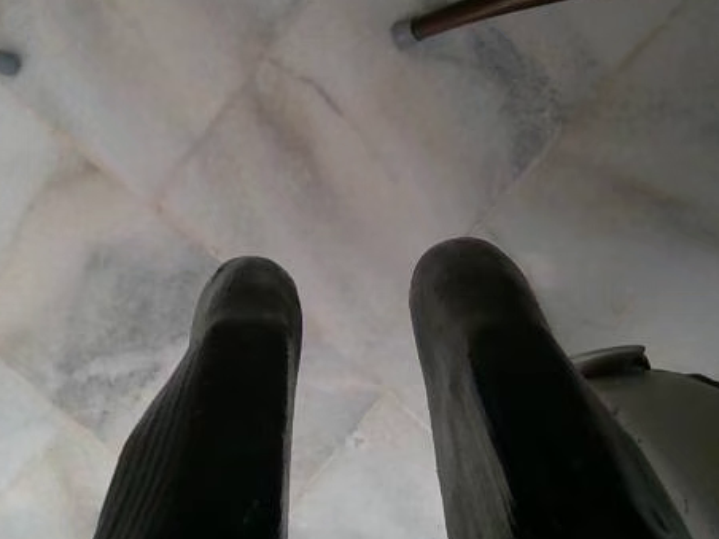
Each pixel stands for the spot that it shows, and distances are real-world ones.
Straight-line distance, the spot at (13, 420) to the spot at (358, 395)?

Around 410 mm

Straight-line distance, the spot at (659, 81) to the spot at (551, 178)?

Around 137 mm

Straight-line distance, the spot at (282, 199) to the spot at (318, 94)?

Around 117 mm

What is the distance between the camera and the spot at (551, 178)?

Around 665 mm

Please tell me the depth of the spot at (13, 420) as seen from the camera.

Around 740 mm

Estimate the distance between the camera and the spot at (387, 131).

Around 679 mm

